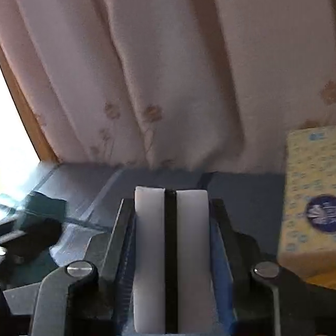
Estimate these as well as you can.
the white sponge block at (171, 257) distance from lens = 0.10m.
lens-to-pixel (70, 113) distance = 0.34m.
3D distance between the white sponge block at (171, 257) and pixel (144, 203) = 0.02m.
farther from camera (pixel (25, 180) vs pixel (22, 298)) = Pixel (25, 180).
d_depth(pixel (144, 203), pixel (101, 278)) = 0.03m.
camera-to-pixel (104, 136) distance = 0.35m.
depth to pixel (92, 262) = 0.08m.
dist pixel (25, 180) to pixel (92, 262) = 0.36m.
